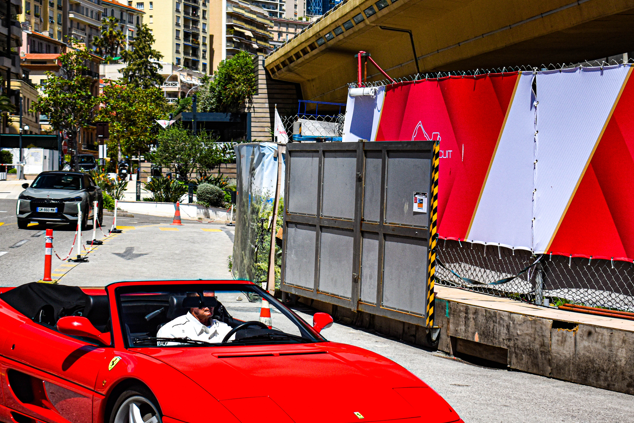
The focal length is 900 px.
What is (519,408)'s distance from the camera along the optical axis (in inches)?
308

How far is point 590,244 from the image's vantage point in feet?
32.2

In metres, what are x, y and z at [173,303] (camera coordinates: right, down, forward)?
(-0.94, 0.60, 5.83)

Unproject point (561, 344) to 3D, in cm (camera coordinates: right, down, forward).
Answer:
(250, 137, 923)

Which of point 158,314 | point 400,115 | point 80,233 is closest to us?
point 158,314

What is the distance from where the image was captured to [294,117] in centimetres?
3953

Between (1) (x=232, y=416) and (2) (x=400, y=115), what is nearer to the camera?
(1) (x=232, y=416)

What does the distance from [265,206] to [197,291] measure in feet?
28.0

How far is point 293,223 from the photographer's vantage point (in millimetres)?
13232

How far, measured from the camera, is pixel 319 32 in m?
34.9

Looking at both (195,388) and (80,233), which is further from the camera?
(80,233)

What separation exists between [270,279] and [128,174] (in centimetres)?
4541

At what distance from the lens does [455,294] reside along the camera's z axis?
1114cm

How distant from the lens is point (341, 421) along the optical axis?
458 cm

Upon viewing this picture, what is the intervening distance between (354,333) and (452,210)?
6.82 ft

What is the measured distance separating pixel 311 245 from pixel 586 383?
15.9ft

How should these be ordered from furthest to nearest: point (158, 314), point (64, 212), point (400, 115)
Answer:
point (64, 212), point (400, 115), point (158, 314)

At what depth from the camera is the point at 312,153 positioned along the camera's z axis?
12.8m

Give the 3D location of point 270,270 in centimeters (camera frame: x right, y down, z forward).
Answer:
(-75, 95, 1430)

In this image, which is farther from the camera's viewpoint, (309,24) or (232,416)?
(309,24)

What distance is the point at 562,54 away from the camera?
25.3 meters

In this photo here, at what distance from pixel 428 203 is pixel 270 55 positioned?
37573mm

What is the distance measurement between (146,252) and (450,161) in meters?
10.6
